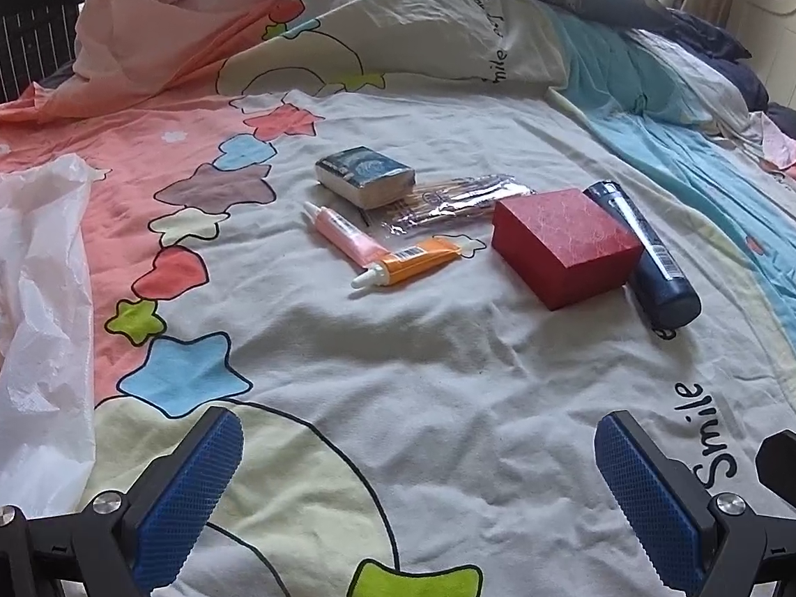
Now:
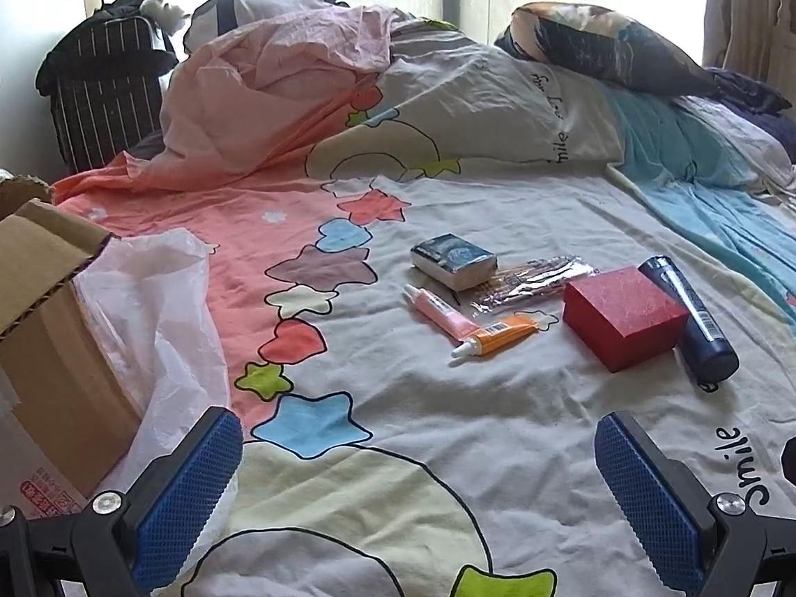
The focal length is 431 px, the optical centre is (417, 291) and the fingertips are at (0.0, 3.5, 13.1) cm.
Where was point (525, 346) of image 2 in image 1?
[443, 275]
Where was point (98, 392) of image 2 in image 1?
out of view
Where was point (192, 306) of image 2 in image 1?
[62, 237]
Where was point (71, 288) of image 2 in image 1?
out of view
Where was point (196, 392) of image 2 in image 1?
[57, 339]
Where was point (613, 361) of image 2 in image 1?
[551, 297]
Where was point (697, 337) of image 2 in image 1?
[652, 274]
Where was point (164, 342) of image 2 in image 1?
[27, 282]
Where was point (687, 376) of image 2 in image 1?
[640, 318]
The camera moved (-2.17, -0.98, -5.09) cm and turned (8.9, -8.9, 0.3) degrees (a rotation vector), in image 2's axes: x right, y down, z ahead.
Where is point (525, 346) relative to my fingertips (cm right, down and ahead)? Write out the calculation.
In image 1: (443, 275)
Lens distortion: too large to triangulate
Depth ≈ 29.2 cm
Right of the camera ≈ 7.5 cm
Down from the camera ≈ 3.9 cm
Offset = (right, down, depth) − fingertips = (7.5, 3.9, 29.2) − (0.0, 3.5, 13.1) = (7.5, 0.4, 16.1) cm
Between the fingers? no
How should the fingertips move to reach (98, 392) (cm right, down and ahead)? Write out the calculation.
In image 1: out of view, so can't triangulate
Depth ≈ 18.3 cm
Right of the camera ≈ -17.5 cm
Down from the camera ≈ 5.5 cm
Offset = (right, down, depth) − fingertips = (-17.5, 5.5, 18.3) − (0.0, 3.5, 13.1) = (-17.5, 2.0, 5.2) cm
Between the fingers? no
